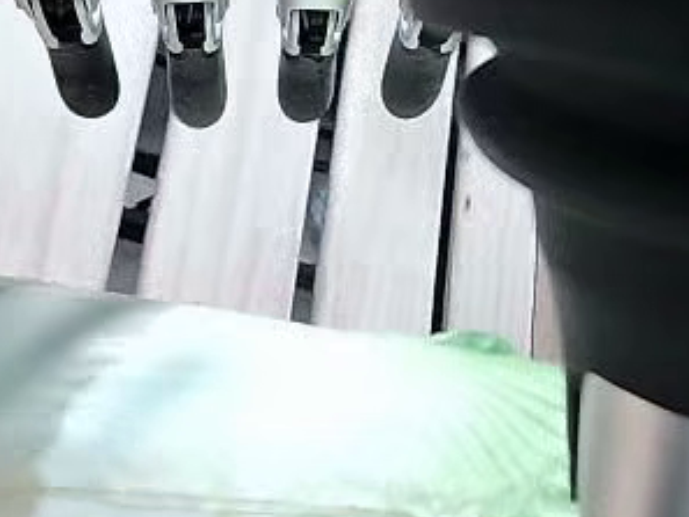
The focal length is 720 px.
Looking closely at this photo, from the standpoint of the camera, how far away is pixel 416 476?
190mm

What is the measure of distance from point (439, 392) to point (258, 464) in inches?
2.74

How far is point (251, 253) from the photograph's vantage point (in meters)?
0.270

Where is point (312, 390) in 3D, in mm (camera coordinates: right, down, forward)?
(-8, 32, 177)

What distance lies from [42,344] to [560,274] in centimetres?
10.6

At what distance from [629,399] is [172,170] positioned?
21.2 cm

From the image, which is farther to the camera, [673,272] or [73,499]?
[73,499]

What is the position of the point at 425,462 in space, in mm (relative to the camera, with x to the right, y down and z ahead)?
(20, 53, 194)

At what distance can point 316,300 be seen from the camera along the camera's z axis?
0.941 feet

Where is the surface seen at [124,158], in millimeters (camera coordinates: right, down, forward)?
(-76, -34, 241)

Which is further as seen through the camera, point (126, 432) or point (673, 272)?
point (126, 432)

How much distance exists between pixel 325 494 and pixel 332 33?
0.344ft

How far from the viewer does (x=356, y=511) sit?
175 mm

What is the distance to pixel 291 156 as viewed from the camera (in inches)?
11.23

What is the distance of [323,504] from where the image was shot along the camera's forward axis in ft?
0.552

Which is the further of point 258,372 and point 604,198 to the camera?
point 258,372

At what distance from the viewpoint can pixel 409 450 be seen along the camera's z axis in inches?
7.50

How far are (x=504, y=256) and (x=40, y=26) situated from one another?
265 mm

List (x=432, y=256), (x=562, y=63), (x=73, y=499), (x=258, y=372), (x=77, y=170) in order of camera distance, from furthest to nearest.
(x=432, y=256), (x=77, y=170), (x=258, y=372), (x=73, y=499), (x=562, y=63)

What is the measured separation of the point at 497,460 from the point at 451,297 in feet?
0.417

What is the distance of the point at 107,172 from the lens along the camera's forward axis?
0.779 feet

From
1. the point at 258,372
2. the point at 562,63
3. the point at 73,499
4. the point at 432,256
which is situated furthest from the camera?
the point at 432,256

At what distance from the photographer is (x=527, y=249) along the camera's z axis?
37.1 centimetres
